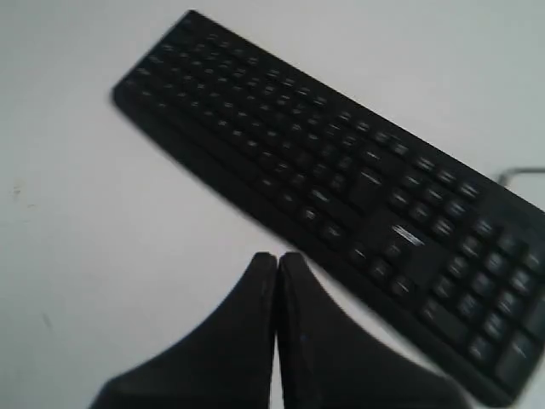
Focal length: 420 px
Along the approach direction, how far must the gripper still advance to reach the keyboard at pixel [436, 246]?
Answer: 0.183 metres.
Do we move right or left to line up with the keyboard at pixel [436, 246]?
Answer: Right.
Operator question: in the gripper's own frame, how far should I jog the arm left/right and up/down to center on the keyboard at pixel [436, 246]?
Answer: Right 0.125 metres, down 0.081 metres.
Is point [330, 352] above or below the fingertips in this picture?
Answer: Below.
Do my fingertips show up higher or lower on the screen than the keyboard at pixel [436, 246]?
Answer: Lower.
